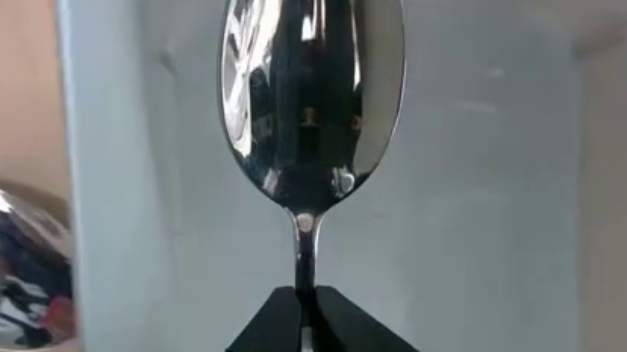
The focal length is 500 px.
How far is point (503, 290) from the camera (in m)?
0.15
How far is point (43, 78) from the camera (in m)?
0.14
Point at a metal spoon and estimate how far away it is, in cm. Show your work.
Position in the image: (311, 53)
Endpoints: (226, 130), (393, 130)
Apparent size = 393 − 226 = 167 px
Real size ≈ 3.3 cm
Depth = focal length × real size / apparent size = 500 × 3.3 / 167 = 9.9 cm
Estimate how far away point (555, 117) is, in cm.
15.1
